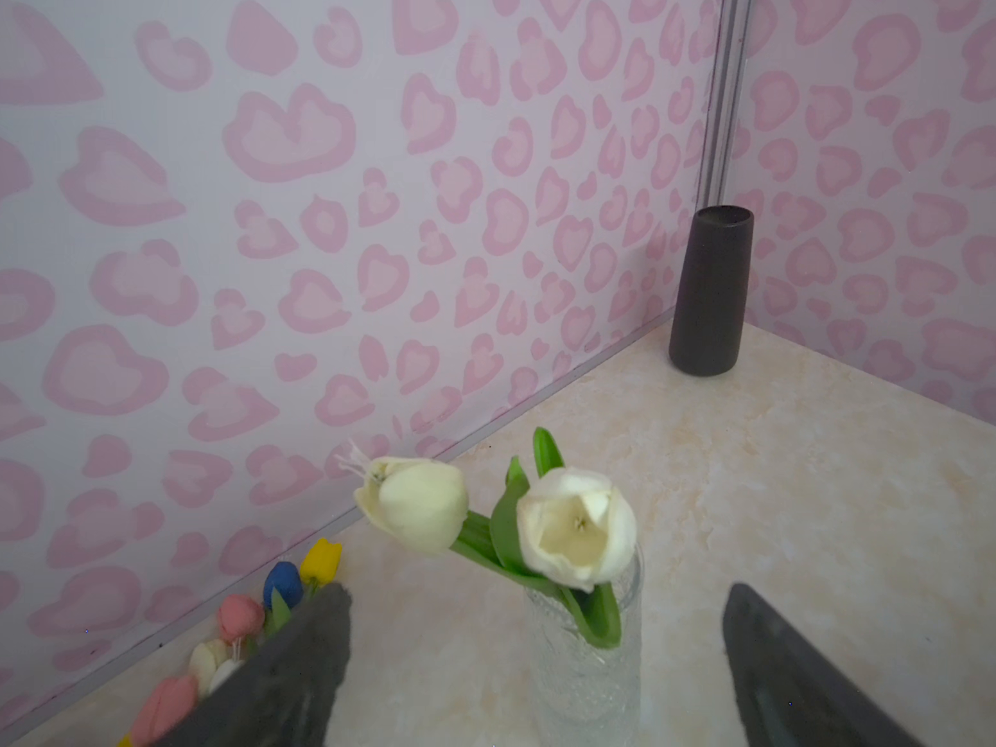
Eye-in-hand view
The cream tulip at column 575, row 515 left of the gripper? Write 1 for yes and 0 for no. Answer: 0
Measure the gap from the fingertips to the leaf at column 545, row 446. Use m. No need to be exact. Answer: 0.11
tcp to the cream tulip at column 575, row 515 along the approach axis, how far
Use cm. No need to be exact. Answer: 2
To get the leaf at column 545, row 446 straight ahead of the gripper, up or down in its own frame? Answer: down
